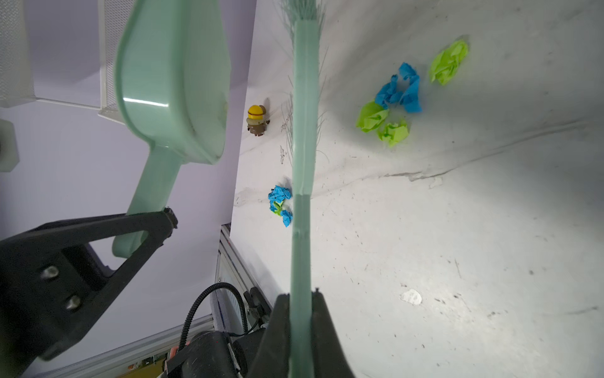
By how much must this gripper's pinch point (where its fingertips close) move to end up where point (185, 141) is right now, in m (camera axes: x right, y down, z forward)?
(-0.077, -0.077, 0.053)

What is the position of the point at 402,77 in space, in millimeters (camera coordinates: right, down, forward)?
(86, -82, 176)

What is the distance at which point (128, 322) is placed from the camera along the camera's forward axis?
527mm

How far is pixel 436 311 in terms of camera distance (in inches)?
6.57

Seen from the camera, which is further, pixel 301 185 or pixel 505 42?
pixel 505 42

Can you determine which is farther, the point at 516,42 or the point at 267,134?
the point at 267,134

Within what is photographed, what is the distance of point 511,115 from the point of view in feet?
0.440

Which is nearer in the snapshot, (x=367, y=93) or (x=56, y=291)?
(x=56, y=291)

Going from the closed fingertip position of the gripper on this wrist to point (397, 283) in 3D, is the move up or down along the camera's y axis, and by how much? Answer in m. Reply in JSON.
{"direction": "down", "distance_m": 0.035}

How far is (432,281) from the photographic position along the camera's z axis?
6.64 inches

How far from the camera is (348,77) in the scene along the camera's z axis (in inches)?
9.29

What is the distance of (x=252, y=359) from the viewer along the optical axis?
0.958 feet

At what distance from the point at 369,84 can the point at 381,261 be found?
16.5 centimetres

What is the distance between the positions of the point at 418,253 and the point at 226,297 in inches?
18.81

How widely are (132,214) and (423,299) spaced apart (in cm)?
23.3

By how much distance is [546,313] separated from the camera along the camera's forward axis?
4.82 inches

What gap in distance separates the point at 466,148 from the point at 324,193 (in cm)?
14.9

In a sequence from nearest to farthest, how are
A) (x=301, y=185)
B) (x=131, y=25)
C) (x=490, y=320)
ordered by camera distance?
(x=301, y=185), (x=131, y=25), (x=490, y=320)

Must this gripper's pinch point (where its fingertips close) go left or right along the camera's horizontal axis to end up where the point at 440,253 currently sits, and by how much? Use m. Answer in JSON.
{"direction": "right", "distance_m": 0.111}

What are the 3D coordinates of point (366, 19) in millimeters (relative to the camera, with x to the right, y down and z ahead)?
(70, -157, 217)

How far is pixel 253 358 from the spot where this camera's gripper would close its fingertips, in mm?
272

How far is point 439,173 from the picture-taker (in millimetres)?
165

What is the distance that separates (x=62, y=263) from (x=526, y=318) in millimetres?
285

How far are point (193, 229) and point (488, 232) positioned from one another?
573mm

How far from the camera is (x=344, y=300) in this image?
0.788 feet

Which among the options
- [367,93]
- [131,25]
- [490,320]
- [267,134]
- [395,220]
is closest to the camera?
[131,25]

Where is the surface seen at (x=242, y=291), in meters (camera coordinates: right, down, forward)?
(-0.123, 0.224, 0.467)
